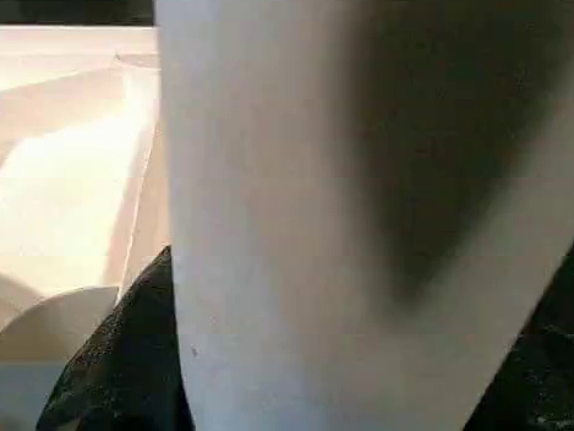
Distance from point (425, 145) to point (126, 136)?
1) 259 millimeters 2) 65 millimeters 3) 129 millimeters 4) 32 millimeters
1) 259 millimeters
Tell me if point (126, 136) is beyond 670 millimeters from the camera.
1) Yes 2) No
2) No
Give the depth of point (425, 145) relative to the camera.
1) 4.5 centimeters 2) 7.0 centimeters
1) 4.5 centimeters
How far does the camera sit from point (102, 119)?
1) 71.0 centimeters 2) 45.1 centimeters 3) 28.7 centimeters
3) 28.7 centimeters
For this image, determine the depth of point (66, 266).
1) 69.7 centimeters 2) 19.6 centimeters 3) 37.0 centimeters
2) 19.6 centimeters
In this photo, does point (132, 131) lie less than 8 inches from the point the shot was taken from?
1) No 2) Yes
1) No
